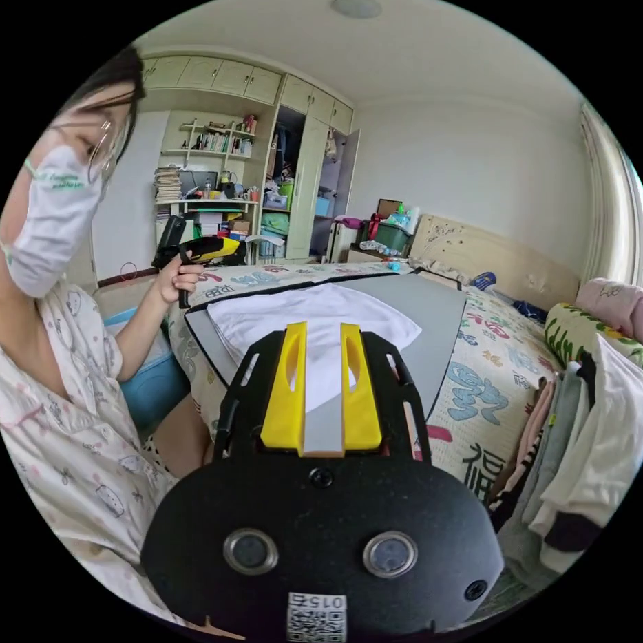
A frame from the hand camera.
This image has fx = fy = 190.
What's the camera-distance offset of point (x=455, y=372) beyond point (x=471, y=453) (centimeters)? Answer in JSON.
Answer: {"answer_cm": 17.5}
What's the camera-distance offset of point (x=223, y=166) beyond point (x=351, y=297) (centimeters)? Answer in JSON.
Answer: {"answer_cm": 147.0}
What's the camera-distance offset of point (x=310, y=290) beyond point (x=474, y=391) (centimeters)? Answer in JSON.
Answer: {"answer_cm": 29.9}
At what distance from the camera does point (x=334, y=235) appear (centimeters)? Answer in JSON.
Answer: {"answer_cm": 275.2}
How far do you reckon point (x=474, y=391) is from point (x=223, y=166) (centimeters)? Answer in JSON.
Answer: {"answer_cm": 342.2}
How far is point (x=334, y=235) away from point (x=471, y=453) (centimeters)? Answer in JSON.
Answer: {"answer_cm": 294.9}
